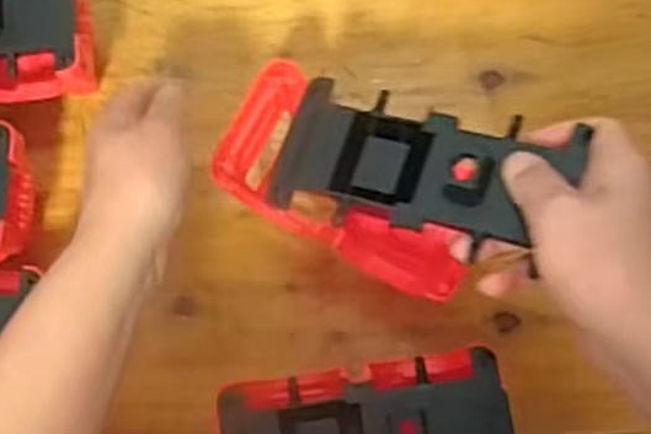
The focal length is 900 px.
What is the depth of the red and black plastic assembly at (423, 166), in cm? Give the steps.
Opposite edges: (238, 106), (580, 183)
Real size ~ 17.6 cm
Size in pixels = sqrt((580 - 238)**2 + (183 - 106)**2) = 351 px
Distance = focal length * real size / size in pixels = 900 * 17.6 / 351 = 45.1 cm
